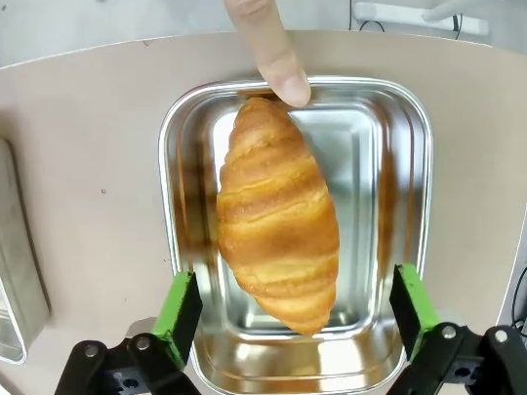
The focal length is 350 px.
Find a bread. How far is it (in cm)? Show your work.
Position in the image: (277, 213)
Edge pixels: (217, 216), (336, 216)
Size in the image = 336 - 217 = 119 px
Physical size ≈ 6.3 cm
Depth = focal length · physical size / size in the image = 350 · 6.3 / 119 = 18.5 cm
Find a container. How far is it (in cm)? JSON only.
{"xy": [410, 231], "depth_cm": 17.7}
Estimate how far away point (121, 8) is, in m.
0.990
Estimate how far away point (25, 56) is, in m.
1.015
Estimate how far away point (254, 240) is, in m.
0.174
